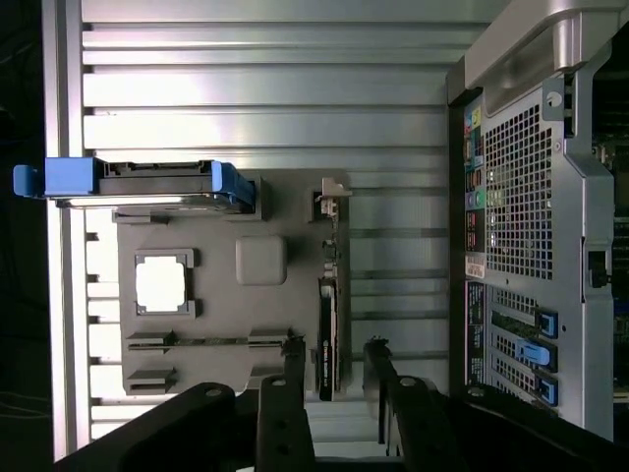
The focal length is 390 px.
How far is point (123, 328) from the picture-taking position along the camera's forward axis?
0.362 meters

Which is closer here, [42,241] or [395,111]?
[395,111]

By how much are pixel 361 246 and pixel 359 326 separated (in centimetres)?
7.8

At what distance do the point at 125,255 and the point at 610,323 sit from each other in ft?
1.220

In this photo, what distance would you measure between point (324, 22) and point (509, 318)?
315 millimetres

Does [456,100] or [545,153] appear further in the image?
[456,100]

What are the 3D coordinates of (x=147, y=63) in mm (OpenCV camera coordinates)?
(-159, -170, 367)

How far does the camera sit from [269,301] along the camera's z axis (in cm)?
36.6

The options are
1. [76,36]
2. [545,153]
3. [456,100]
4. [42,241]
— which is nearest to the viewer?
[545,153]

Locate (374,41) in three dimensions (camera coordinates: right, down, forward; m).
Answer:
(0.059, -0.190, 0.366)

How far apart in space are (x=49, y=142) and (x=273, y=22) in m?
0.243

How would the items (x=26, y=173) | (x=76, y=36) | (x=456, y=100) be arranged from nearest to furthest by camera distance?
1. (x=26, y=173)
2. (x=456, y=100)
3. (x=76, y=36)

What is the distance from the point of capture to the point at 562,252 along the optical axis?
0.221 m

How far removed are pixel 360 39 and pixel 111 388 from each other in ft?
1.355

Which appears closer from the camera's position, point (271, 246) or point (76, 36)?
point (271, 246)

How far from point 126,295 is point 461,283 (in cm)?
31.2

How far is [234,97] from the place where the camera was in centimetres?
36.8

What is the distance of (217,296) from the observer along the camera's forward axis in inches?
14.33

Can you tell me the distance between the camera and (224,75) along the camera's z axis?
0.367 metres

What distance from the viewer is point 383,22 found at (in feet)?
1.199

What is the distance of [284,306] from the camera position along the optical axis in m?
0.366

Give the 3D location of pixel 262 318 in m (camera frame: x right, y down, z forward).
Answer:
(-0.048, 0.073, 0.366)

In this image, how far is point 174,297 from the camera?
349mm
